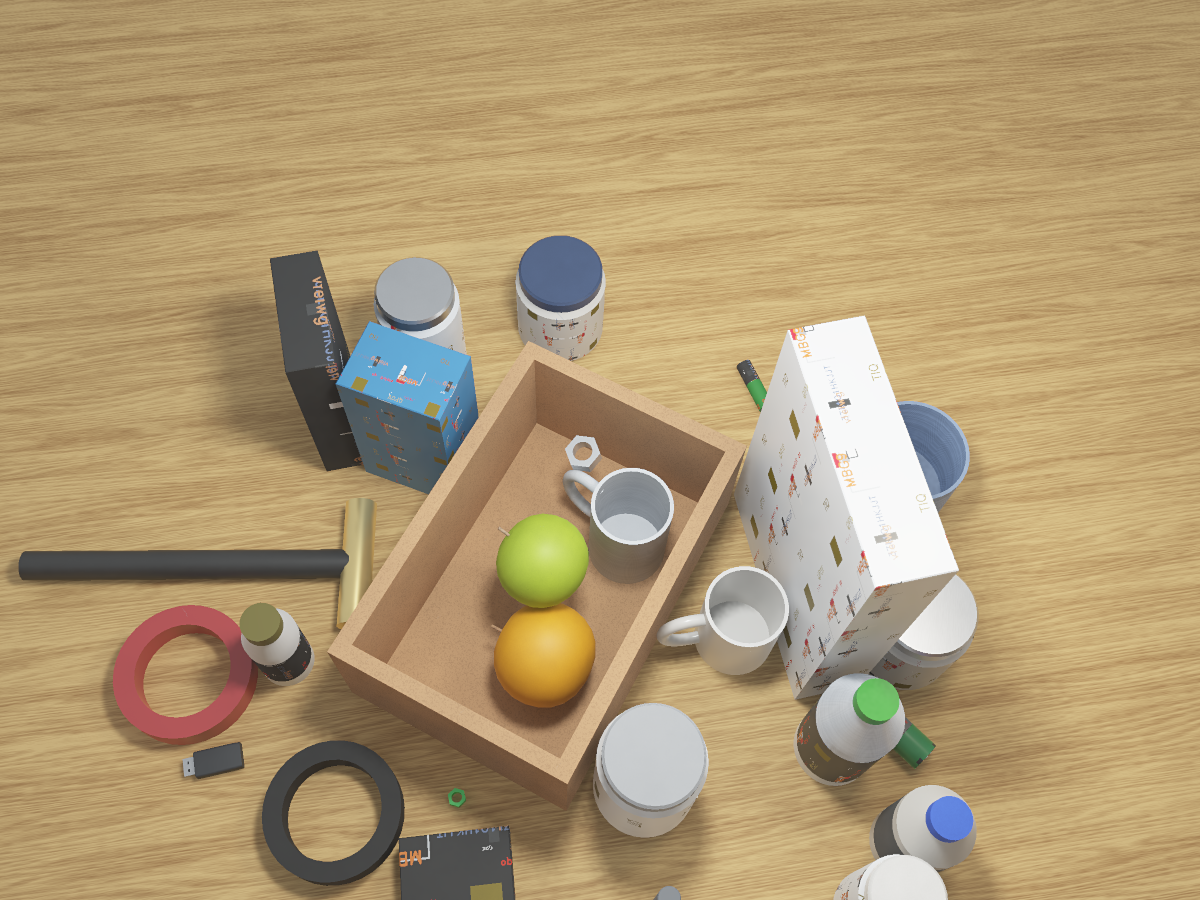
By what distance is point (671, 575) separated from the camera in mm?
924

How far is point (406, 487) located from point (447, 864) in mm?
327

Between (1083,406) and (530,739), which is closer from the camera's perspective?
(530,739)

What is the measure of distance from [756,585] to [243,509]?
449mm

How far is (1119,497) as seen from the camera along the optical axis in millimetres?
1095

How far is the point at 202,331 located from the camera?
114.0 centimetres

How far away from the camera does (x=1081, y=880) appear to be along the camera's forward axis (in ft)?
3.128

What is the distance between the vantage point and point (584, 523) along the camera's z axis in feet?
3.496

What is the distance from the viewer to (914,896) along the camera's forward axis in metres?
0.835

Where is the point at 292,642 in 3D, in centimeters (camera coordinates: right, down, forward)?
(-23.6, 14.8, 93.7)

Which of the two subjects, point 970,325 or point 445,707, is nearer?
point 445,707

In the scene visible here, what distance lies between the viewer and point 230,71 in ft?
4.180

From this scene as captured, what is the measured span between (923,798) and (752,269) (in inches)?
21.04

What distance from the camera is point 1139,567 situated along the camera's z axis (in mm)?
1067

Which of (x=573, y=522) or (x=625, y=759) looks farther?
(x=573, y=522)

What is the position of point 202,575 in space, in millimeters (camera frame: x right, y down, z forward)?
(-332, 105, 1019)

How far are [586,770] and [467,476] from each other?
0.825 feet
